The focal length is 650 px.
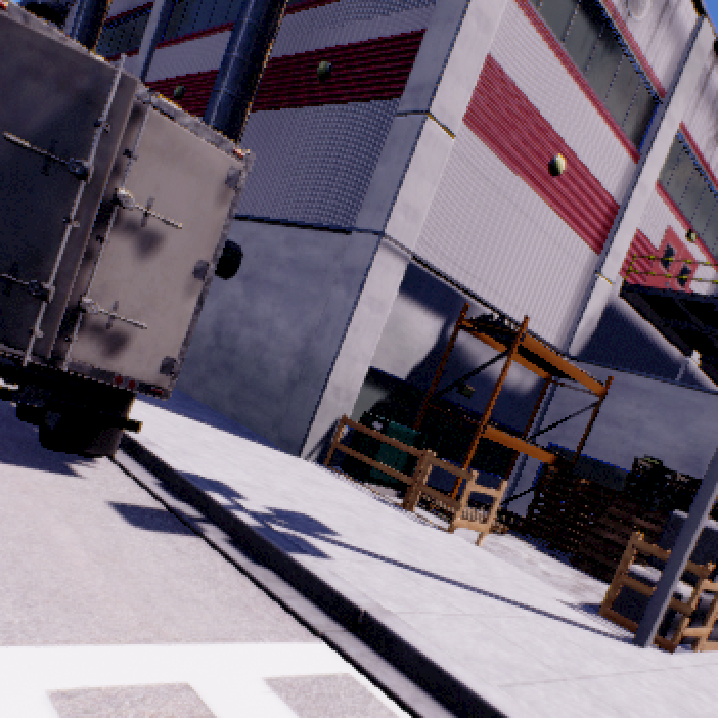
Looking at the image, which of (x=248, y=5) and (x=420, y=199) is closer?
(x=420, y=199)

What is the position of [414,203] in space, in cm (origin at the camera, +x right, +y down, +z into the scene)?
(119, -308, 1432)

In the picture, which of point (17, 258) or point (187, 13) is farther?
point (187, 13)

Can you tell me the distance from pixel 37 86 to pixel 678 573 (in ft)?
28.1

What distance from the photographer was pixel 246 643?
4.61 m

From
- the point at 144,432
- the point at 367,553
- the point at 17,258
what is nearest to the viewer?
the point at 17,258

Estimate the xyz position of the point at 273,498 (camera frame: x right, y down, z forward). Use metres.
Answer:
(-1.16, 1.94, 8.77)

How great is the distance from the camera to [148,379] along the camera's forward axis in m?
7.35

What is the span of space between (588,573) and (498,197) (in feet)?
29.4

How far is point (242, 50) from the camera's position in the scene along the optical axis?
17179 millimetres

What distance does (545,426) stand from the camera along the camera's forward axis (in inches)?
751

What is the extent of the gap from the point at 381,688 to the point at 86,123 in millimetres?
5335

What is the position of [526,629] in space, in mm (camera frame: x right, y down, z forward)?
(1859, 2989, 6753)

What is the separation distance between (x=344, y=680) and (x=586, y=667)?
295 cm

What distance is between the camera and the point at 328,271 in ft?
49.9

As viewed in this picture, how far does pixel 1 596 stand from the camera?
4.09 m

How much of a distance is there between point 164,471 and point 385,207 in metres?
7.82

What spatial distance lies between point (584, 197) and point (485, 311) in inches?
177

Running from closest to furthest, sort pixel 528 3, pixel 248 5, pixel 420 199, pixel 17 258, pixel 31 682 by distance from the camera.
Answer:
1. pixel 31 682
2. pixel 17 258
3. pixel 420 199
4. pixel 528 3
5. pixel 248 5

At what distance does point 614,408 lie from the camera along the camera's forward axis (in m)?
17.7

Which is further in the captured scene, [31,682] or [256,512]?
[256,512]

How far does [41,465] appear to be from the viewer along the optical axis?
290 inches

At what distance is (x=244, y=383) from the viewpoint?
16277 mm
